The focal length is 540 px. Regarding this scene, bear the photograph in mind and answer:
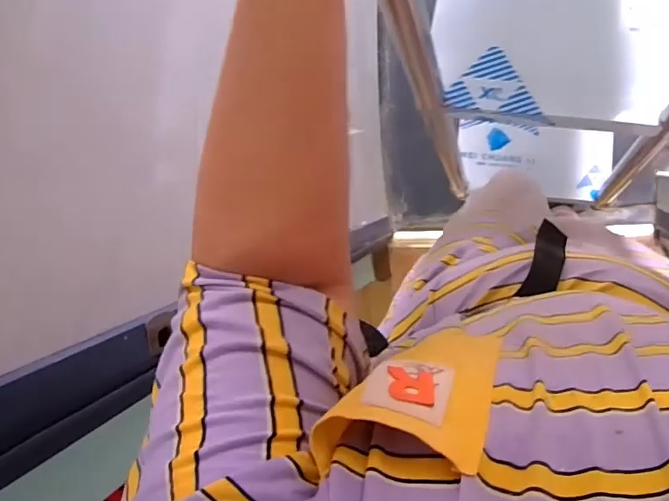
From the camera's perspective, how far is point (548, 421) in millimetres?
237

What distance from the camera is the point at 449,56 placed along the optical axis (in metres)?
0.635

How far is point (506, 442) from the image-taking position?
9.07 inches

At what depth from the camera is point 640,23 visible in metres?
0.554

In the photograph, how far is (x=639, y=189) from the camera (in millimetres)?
1245

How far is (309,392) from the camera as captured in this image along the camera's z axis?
0.904ft

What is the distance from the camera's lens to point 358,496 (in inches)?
8.37

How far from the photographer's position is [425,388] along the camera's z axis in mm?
251
